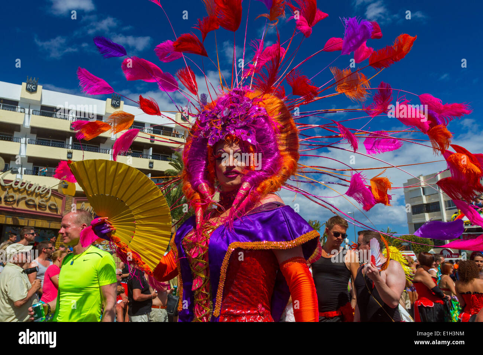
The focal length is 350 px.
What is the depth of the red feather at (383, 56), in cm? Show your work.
Edge pixels: (368, 61), (394, 61)
Physical span ≈ 15.8 cm
Span in pixels = 394 - 368 = 26 px
Distance = focal length * physical span / span in pixels = 350 * 15.8 / 26 = 212.7 cm
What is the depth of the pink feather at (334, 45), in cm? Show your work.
Edge pixels: (324, 45), (342, 44)
Physical span ≈ 12.2 cm
Span in pixels = sqrt((342 - 324)^2 + (45 - 44)^2) = 18 px
Distance = focal length * physical span / span in pixels = 350 * 12.2 / 18 = 237.2 cm
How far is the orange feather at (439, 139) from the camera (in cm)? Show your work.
Edge pixels: (432, 127), (442, 154)
Physical span ≈ 16.8 cm
Span in pixels = sqrt((442 - 432)^2 + (154 - 127)^2) = 29 px
Distance = focal length * physical span / span in pixels = 350 * 16.8 / 29 = 202.8 cm
